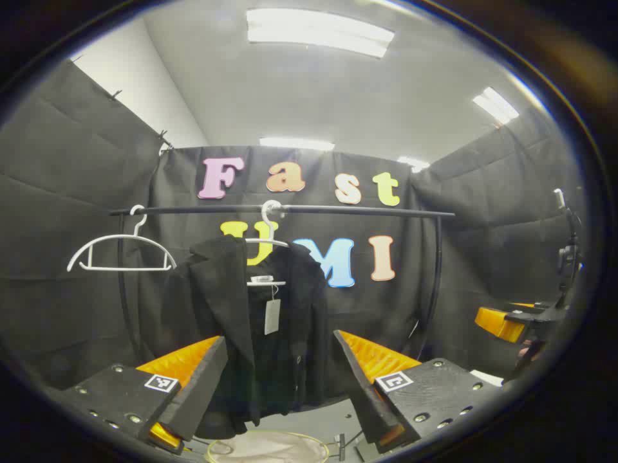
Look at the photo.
1. When you look at this picture and think about how far things are from the camera, which would you say is nearer, the rail @ x=283, y=209 or the point at x=214, y=180?
rail @ x=283, y=209
2. How far apart are the rail @ x=283, y=209 and the point at x=270, y=285 in real space, point to point? In cm, please.
19.3
3. Give the 3D distance separating the point at x=431, y=255 and the point at x=288, y=202. In cm, please.
92.6
4. Tell me the distance between the camera and the point at x=258, y=332. In cm, please.
42.4
5. Between the point at x=258, y=332 and the point at x=280, y=119, what's the distance? In cm, please.
318.8
6. Depth to the point at x=431, y=255, please. In cm, please.
92.7
7. I wonder if the point at x=270, y=285 is further away from the camera than the point at x=288, y=202. Return a boolean.
False
8. Which of these two is further from the camera: the point at x=280, y=119, the point at x=255, y=155?
point at x=280, y=119
